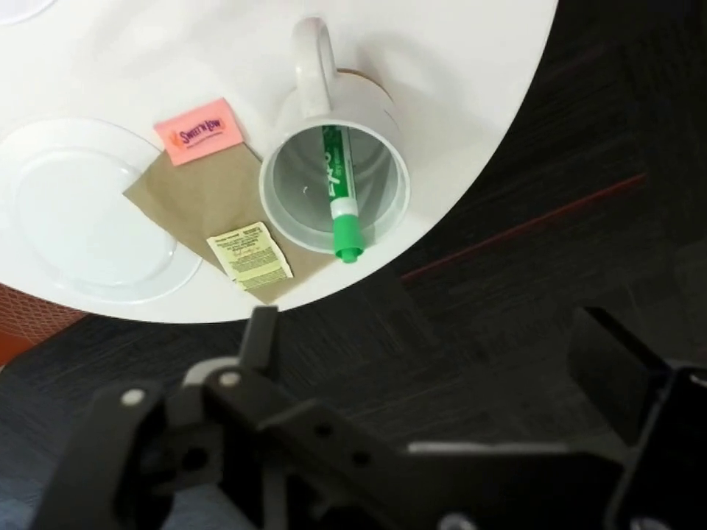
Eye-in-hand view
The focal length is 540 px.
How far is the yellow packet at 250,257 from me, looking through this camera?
Approximately 0.48 metres.
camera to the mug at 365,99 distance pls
Depth: 0.32 metres.
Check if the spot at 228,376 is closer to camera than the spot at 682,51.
Yes.
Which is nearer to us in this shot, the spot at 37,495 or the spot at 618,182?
Should be the spot at 618,182.
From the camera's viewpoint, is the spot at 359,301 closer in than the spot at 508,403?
Yes.
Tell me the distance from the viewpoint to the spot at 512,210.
It's 1.28 metres away.
